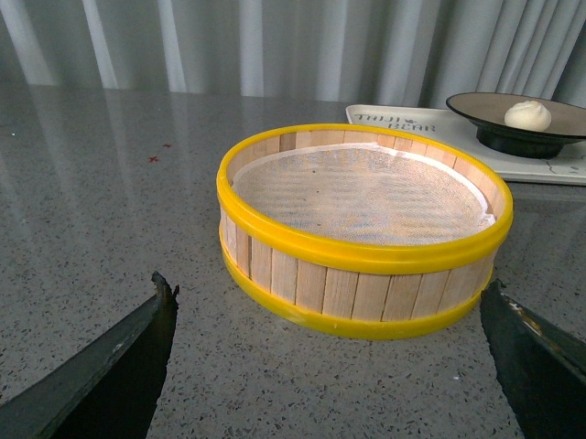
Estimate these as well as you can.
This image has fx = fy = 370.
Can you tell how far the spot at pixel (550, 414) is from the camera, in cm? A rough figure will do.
8 centimeters.

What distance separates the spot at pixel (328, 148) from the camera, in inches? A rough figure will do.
15 inches.

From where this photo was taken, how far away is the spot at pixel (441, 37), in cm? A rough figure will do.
69 centimeters.

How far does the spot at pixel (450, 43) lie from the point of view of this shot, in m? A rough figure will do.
0.68 meters.

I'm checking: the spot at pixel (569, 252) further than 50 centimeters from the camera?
No.

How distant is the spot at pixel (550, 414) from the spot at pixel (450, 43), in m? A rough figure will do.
0.76 meters.

